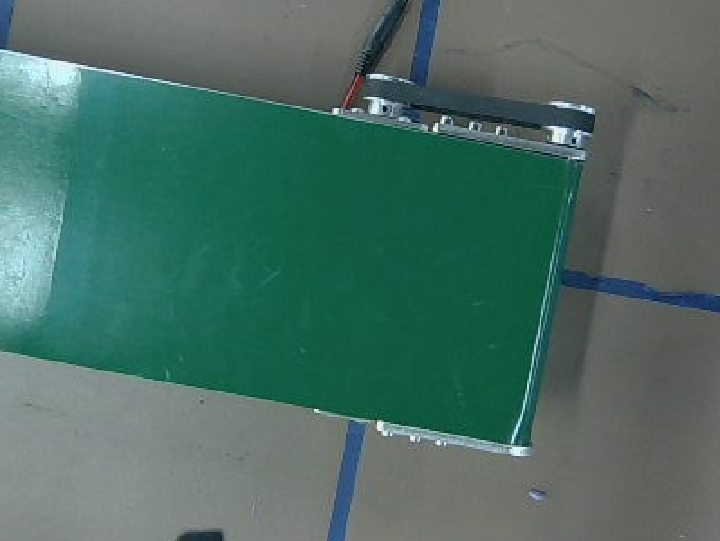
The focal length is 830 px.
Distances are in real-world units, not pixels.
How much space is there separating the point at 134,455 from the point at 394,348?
0.186 m

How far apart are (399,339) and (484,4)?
206 mm

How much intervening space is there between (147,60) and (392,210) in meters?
0.181

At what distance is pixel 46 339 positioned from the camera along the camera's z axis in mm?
435

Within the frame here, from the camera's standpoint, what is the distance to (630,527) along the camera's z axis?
0.505 m

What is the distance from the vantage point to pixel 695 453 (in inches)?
19.71

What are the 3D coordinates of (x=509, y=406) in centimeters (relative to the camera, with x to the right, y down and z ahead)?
(7.7, 7.0, 42.9)

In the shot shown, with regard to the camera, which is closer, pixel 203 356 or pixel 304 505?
pixel 203 356

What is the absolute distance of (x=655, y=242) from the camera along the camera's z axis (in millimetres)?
491

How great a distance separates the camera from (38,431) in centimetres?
51.2

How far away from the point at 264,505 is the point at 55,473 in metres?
0.125

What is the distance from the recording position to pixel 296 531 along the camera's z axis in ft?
1.679

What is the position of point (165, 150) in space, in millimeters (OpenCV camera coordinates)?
(-98, -61, 426)

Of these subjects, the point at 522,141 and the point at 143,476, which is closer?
the point at 522,141

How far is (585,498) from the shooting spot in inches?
19.87

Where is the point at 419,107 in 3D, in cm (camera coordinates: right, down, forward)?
(3.1, -8.6, 43.4)

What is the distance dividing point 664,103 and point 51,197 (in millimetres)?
347

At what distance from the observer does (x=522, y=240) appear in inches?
16.58

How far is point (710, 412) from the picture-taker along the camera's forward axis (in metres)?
0.498

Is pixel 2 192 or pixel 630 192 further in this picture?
pixel 630 192

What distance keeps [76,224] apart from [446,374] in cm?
20.2
